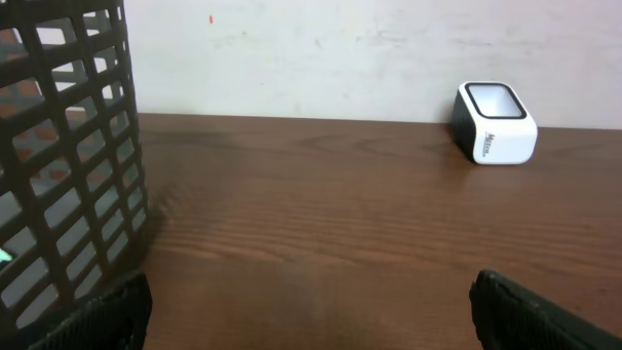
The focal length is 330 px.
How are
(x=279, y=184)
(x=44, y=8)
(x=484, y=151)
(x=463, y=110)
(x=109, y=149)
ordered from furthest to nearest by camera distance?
(x=463, y=110)
(x=484, y=151)
(x=279, y=184)
(x=109, y=149)
(x=44, y=8)

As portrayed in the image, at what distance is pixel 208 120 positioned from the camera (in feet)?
1.930

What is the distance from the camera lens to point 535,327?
6.8cm

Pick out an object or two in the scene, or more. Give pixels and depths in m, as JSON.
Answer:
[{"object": "basket wall", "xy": [61, 141], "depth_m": 0.190}]

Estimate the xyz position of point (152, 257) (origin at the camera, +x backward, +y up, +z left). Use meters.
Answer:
(-0.317, -0.079, 0.152)

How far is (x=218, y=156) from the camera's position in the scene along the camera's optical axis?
0.482 metres

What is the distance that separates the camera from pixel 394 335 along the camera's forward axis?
0.847 feet

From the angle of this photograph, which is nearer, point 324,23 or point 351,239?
point 351,239

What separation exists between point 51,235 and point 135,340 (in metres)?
0.148

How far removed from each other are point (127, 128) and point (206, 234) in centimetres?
13.3

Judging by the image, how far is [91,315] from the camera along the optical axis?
73mm

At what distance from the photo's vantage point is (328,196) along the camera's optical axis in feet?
1.333

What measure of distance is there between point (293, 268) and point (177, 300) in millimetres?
103

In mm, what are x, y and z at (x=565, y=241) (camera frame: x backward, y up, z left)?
(-348, -70, -266)

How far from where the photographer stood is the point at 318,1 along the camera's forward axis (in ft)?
1.666

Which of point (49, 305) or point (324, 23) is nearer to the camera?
point (49, 305)

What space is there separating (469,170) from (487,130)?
59 millimetres

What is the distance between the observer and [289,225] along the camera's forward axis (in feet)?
1.185
